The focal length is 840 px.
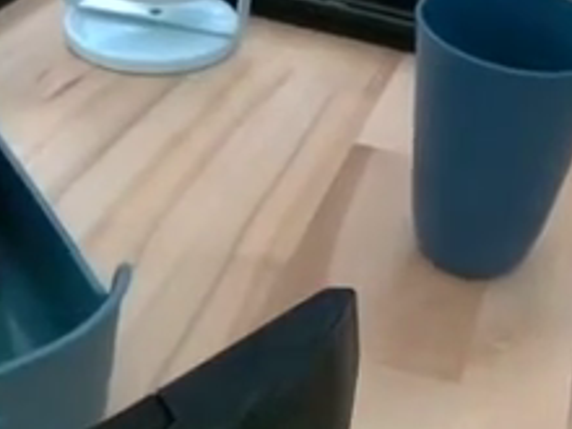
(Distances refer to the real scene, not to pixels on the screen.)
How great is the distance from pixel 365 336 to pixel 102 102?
0.22 meters

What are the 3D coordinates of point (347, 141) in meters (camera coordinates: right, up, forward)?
(0.035, 0.041, 0.482)

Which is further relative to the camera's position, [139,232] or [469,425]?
[139,232]

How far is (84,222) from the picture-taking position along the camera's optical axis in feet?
1.39

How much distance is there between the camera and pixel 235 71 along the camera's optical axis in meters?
0.54

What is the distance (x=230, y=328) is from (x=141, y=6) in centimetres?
24.3

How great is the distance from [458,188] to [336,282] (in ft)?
0.24

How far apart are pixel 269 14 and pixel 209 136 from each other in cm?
14.6

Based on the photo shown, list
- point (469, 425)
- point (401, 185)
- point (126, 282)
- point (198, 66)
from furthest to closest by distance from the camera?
point (198, 66) > point (401, 185) > point (469, 425) > point (126, 282)

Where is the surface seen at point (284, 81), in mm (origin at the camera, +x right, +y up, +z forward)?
(1, 82, 528)

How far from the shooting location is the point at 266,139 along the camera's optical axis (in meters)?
0.48

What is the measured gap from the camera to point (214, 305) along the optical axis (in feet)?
1.26

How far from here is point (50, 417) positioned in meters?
0.28

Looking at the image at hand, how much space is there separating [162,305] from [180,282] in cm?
1.6

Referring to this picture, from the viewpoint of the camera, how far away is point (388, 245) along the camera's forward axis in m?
0.41

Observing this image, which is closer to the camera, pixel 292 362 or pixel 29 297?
pixel 292 362

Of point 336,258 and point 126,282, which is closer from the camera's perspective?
point 126,282

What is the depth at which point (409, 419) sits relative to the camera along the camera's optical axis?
0.34 meters

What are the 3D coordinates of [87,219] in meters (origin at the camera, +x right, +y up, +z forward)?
(-0.090, -0.002, 0.426)

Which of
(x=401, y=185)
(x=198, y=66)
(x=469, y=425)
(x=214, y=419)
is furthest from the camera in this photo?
(x=198, y=66)

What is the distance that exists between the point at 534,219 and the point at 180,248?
0.16 metres

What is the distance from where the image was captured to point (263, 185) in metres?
0.45

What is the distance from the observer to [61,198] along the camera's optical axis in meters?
0.44
